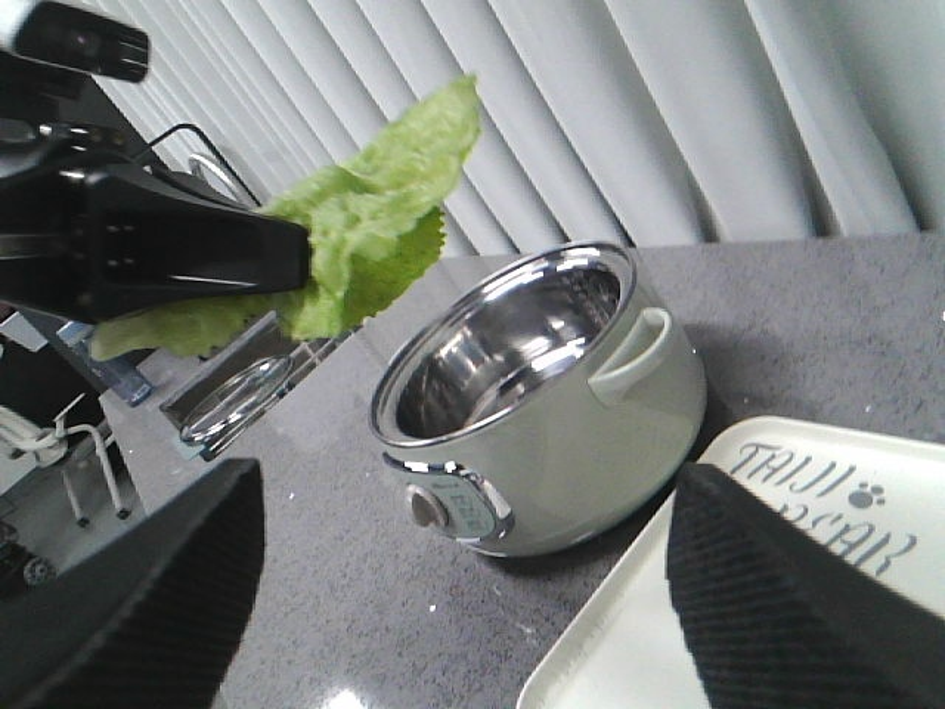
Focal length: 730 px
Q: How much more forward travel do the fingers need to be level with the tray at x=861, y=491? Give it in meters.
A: 0.261 meters
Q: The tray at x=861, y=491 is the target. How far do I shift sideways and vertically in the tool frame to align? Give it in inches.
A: right: 9.0 inches; down: 6.6 inches
